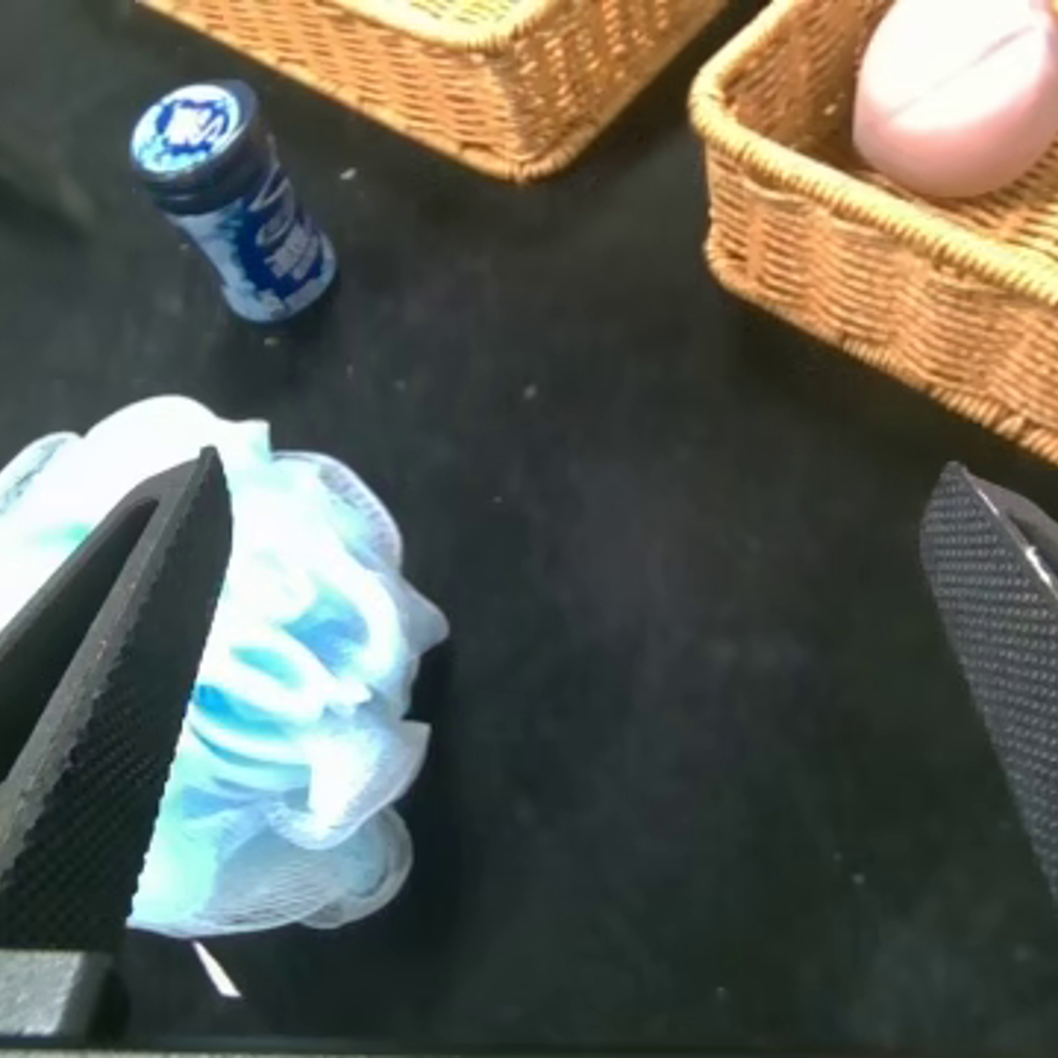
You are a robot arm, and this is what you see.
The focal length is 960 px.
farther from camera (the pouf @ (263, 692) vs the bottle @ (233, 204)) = The bottle
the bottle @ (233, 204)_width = 0.043 m
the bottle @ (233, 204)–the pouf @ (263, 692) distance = 0.203 m
